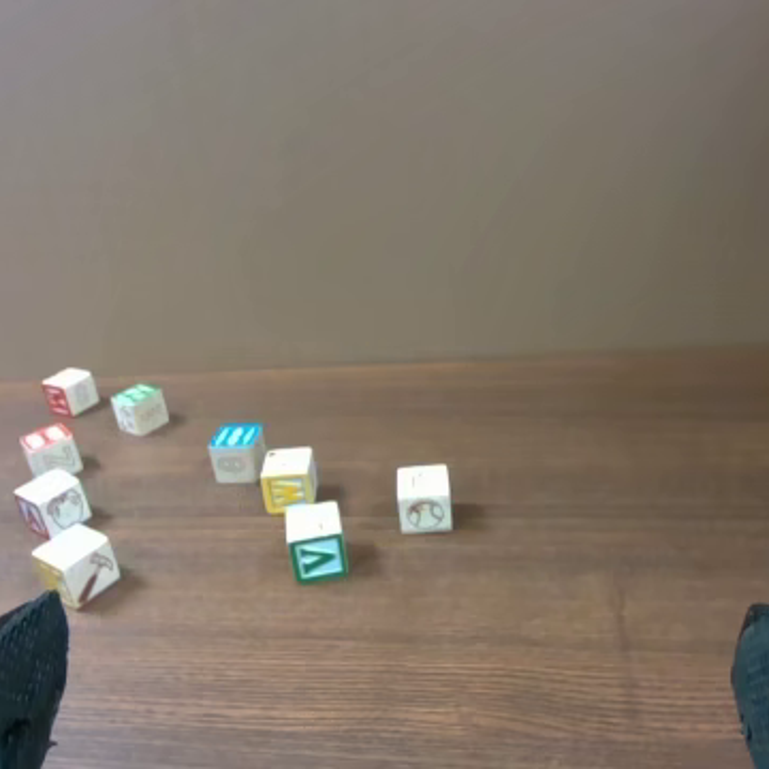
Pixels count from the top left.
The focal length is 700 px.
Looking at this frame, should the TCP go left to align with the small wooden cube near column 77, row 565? Yes.
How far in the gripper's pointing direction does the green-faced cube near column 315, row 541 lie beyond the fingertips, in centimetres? 22.9 centimetres.
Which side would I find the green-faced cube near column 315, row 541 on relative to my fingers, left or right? Left.
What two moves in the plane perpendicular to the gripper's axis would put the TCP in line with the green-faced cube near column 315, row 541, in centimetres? 4.8 centimetres left, 15.9 centimetres down.
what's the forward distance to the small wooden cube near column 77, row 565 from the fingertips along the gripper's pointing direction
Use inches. 8.7 inches.
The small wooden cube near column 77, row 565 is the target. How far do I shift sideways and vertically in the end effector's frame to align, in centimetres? 17.4 centimetres left, 17.0 centimetres down.
